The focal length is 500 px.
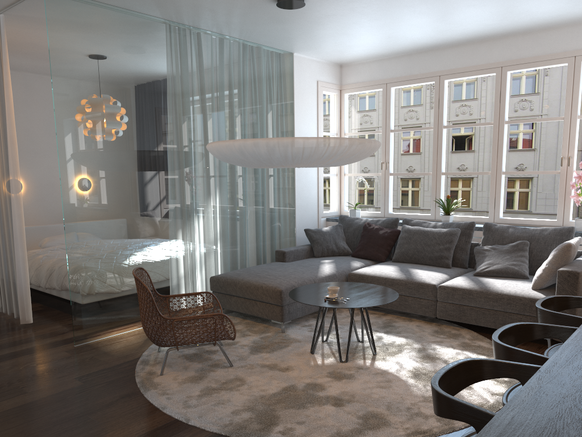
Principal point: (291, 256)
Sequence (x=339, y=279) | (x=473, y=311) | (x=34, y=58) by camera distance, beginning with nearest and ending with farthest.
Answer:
(x=473, y=311), (x=339, y=279), (x=34, y=58)

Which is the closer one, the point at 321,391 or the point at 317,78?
the point at 321,391

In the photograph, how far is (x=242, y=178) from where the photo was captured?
545cm

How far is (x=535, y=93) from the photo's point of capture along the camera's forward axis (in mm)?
54171

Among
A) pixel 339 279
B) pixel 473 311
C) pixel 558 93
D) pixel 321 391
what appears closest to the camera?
pixel 321 391

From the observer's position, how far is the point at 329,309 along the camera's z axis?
516cm

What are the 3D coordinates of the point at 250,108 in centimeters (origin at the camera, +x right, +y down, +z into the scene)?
(-44, -159, 544)

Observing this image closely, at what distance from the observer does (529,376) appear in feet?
6.22

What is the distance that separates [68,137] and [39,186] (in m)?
3.51

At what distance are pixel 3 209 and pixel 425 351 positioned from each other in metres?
4.13

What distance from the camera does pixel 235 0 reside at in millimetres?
4082

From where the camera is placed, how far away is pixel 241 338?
4293mm

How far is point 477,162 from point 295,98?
58.1 meters

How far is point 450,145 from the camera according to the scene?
6102 centimetres

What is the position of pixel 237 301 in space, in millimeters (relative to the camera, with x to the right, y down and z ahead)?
(-510, 426, 4770)

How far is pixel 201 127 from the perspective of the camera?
497 cm

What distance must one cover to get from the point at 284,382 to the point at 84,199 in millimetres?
2239

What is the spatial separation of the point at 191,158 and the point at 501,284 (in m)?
3.08

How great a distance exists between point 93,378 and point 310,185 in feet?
12.2

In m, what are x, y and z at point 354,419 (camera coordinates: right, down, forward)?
(0.36, 0.93, 2.86)

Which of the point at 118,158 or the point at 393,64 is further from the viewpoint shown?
the point at 393,64
